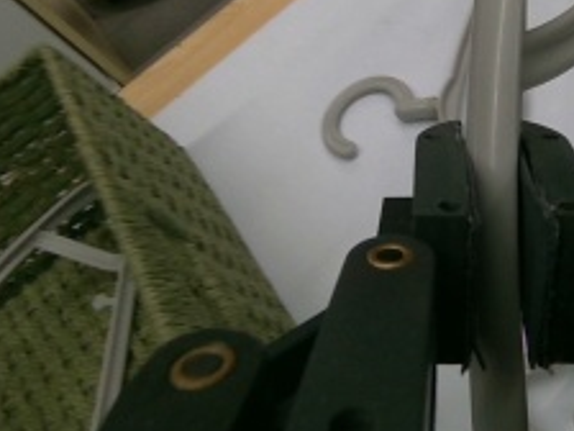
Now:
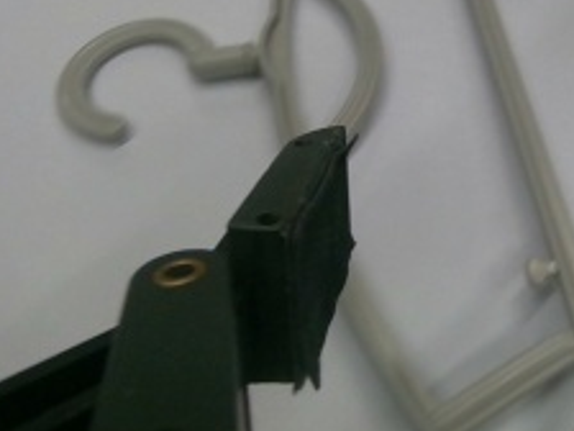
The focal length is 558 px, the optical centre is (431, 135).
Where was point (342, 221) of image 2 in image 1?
on the gripper
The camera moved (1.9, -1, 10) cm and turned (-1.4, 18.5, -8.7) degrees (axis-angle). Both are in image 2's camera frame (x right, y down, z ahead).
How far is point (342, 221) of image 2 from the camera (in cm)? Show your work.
Match in image 1: it moves with the camera, so can't triangulate
Estimated depth ≈ 9.2 cm
